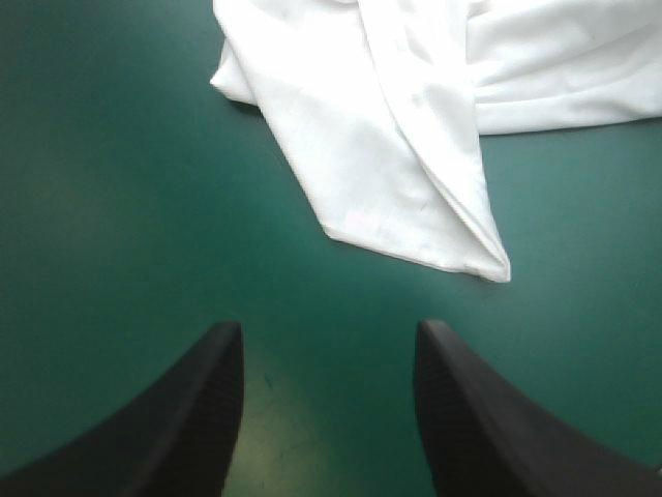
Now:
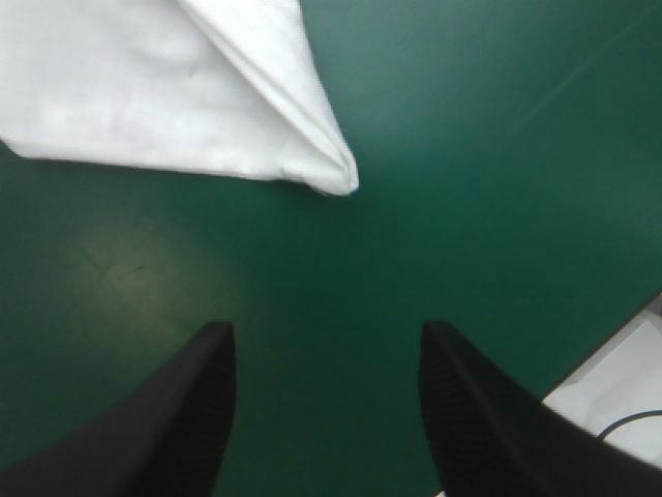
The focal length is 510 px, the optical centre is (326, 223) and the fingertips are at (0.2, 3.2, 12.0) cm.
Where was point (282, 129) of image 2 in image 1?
[467, 244]
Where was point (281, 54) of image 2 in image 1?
[475, 201]
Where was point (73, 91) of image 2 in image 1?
[364, 208]
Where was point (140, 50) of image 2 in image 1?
[399, 193]
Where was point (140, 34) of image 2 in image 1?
[401, 185]
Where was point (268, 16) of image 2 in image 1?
[469, 183]
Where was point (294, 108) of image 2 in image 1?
[479, 228]
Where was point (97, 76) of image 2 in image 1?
[376, 202]
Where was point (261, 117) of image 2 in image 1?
[456, 236]
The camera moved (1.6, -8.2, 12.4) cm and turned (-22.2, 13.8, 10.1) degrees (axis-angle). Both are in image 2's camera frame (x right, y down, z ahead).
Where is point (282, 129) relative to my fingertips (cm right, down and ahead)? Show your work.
In image 1: (467, 244)
Lens distortion: small
Without the rotation = (467, 244) rotated by (22.2, -13.8, -10.1) degrees = (328, 26)
Parallax in y = 26 − 129 = -103 px
Pixels from centre = 26 − 223 = -197 px
Depth = (focal length × move down − pixels from centre × move ahead) ÷ parallax = (510 × (-8.2) − (-197) × 12.4) ÷ (-103) = (-4182 − (-2442.8)) ÷ (-103) = -1739.2 ÷ (-103) = 16.9 cm
Right of the camera = (x − centre x) × depth ÷ focal length = (282 − 326) × 16.9 ÷ 510 = -1.5 cm
Down from the camera = (y − centre y) × depth ÷ focal length = (129 − 223) × 16.9 ÷ 510 = -3.1 cm
From the fingertips = (right, down, depth) − fingertips = (-1.5, -3.1, 16.9) − (0.2, 3.2, 12.0) = (-1.7, -6.3, 4.9) cm
Between the fingers? no
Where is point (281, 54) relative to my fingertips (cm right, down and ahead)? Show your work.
In image 1: (475, 201)
Lens distortion: small
Without the rotation = (475, 201) rotated by (22.2, -13.8, -10.1) degrees = (331, -23)
Parallax in y = -23 − 54 = -77 px
Pixels from centre = -23 − 223 = -246 px
Depth = (focal length × move down − pixels from centre × move ahead) ÷ parallax = (510 × (-8.2) − (-246) × 12.4) ÷ (-77) = (-4182 − (-3050.4)) ÷ (-77) = -1131.6 ÷ (-77) = 14.7 cm
Right of the camera = (x − centre x) × depth ÷ focal length = (281 − 326) × 14.7 ÷ 510 = -1.3 cm
Down from the camera = (y − centre y) × depth ÷ focal length = (54 − 223) × 14.7 ÷ 510 = -4.9 cm
From the fingertips = (right, down, depth) − fingertips = (-1.3, -4.9, 14.7) − (0.2, 3.2, 12.0) = (-1.5, -8.1, 2.7) cm
Between the fingers? no
